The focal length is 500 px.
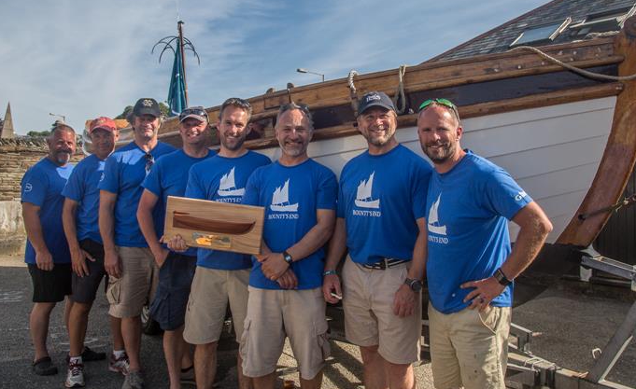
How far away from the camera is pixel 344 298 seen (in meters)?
2.70

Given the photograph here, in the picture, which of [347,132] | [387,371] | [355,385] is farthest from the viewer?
[355,385]

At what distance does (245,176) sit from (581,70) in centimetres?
200

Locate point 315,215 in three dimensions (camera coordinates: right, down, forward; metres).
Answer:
(-0.02, 0.11, 2.75)

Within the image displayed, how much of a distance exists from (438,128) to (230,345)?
3.43 metres

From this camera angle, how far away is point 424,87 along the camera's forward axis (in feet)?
9.90

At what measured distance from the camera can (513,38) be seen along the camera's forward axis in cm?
1014

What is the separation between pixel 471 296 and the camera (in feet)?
6.90

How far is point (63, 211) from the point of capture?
150 inches

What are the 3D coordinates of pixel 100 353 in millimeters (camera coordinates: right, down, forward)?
(-1925, 1405, 4416)

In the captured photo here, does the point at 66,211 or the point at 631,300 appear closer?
the point at 66,211

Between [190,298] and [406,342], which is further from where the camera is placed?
[190,298]

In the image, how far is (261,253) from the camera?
107 inches

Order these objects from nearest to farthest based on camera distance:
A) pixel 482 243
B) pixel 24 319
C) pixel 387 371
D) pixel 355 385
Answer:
pixel 482 243, pixel 387 371, pixel 355 385, pixel 24 319

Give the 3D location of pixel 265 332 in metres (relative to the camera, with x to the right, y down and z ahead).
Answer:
(-0.29, 0.76, 2.75)

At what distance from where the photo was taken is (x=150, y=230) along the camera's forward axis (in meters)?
3.28

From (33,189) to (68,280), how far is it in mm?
775

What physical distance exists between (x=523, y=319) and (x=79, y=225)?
15.8 ft

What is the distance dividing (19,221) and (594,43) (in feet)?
40.4

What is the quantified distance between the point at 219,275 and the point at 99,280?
4.50 feet

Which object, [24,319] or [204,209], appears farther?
[24,319]

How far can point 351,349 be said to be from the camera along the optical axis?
15.2ft

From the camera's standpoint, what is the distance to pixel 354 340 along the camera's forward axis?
8.70ft
